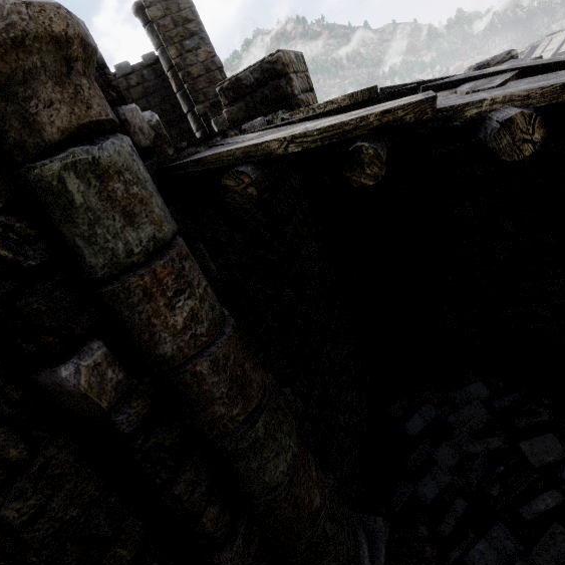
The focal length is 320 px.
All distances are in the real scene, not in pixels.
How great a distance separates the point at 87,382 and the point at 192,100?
1068 centimetres

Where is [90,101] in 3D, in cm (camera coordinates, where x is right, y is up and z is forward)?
(-92, 87, 156)

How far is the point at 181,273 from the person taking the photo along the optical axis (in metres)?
1.87

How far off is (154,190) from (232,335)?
39.9 inches

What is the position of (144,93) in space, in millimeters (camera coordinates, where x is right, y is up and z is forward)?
(-5912, 8104, 13763)

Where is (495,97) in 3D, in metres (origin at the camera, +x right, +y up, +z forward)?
(1.23, 1.06, 1.76)

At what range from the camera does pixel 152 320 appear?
69.9 inches

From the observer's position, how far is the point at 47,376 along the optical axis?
1.56 m

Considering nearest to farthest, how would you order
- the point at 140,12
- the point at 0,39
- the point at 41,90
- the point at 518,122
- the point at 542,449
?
the point at 0,39 < the point at 41,90 < the point at 518,122 < the point at 542,449 < the point at 140,12

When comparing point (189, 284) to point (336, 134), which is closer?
point (336, 134)

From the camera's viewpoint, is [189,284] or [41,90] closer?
[41,90]

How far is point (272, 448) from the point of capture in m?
2.30

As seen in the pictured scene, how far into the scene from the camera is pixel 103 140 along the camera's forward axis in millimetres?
1587

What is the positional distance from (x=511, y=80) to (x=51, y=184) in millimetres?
3092

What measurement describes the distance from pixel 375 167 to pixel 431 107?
38 cm

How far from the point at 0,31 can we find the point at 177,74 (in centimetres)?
1043

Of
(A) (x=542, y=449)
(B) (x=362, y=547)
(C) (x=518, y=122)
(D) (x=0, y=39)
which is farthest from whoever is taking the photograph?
(A) (x=542, y=449)

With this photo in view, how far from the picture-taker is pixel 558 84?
165 centimetres

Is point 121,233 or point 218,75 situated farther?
point 218,75

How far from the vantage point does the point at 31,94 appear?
4.59 feet

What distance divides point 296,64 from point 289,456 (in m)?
5.79

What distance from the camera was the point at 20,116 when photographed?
139 centimetres

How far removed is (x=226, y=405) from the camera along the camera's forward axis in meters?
2.06
